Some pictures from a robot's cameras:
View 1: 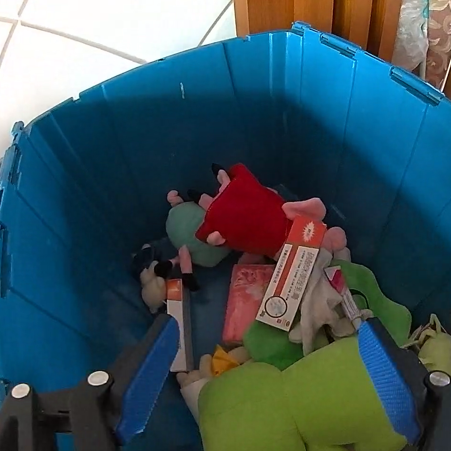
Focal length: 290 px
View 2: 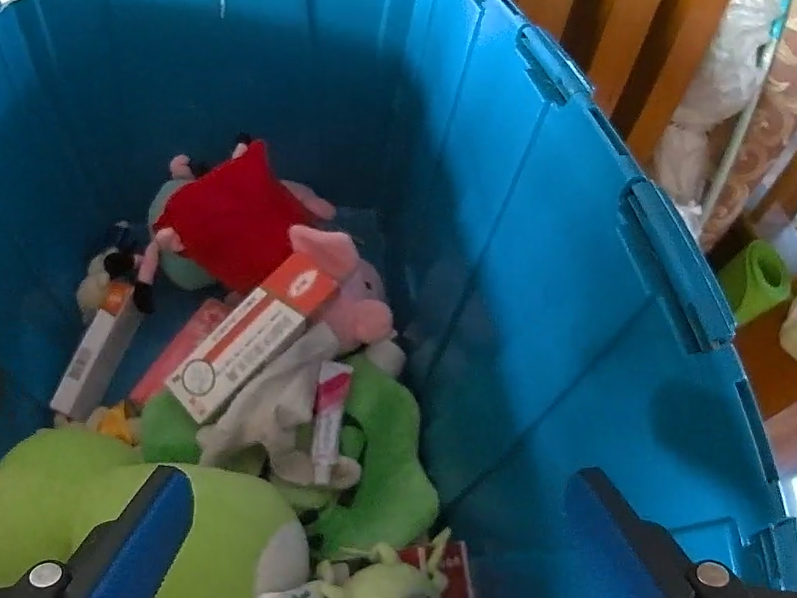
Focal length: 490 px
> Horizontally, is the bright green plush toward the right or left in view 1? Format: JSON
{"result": "right"}
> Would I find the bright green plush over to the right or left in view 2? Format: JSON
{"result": "left"}
